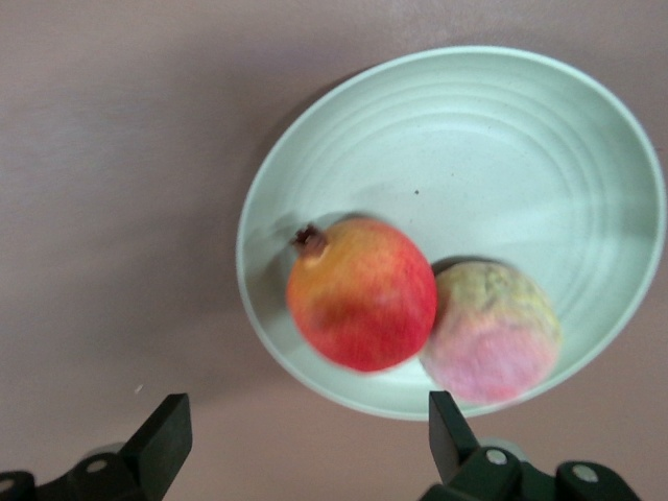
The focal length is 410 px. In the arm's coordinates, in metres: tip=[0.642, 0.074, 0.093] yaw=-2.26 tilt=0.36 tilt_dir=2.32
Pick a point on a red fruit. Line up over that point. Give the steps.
Red fruit: pixel (360, 294)
Spot straight below the gripper: (318, 331)
Offset right in the picture: about 0.021 m
Offset up in the picture: about 0.022 m
Picture right, in the arm's axes = (cos(yaw), sin(yaw)) = (cos(-2.26), sin(-2.26)) = (-0.636, -0.772)
Picture up, in the arm's axes = (-sin(yaw), cos(yaw)) = (0.772, -0.636)
Move = offset right * picture right + offset up * picture up = 0.021 * (-0.636, -0.772) + 0.022 * (0.772, -0.636) = (0.004, -0.030) m
Target = tip + move = (0.642, 0.074) + (0.004, -0.030) = (0.646, 0.044) m
Length of the move = sqrt(0.004^2 + (-0.030)^2) = 0.030 m
Lined up before moving (within 0.02 m)? 0.030 >= 0.02, so no
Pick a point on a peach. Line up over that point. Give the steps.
Peach: pixel (493, 344)
Spot straight below the gripper: (318, 331)
Offset right in the picture: about 0.089 m
Offset up in the picture: about -0.009 m
Picture right, in the arm's axes = (cos(yaw), sin(yaw)) = (cos(-2.26), sin(-2.26)) = (-0.636, -0.772)
Picture up, in the arm's axes = (-sin(yaw), cos(yaw)) = (0.772, -0.636)
Move = offset right * picture right + offset up * picture up = 0.089 * (-0.636, -0.772) + (-0.009) * (0.772, -0.636) = (-0.064, -0.063) m
Target = tip + move = (0.642, 0.074) + (-0.064, -0.063) = (0.578, 0.011) m
Length of the move = sqrt((-0.064)^2 + (-0.063)^2) = 0.090 m
Lined up before moving (within 0.02 m)? 0.090 >= 0.02, so no
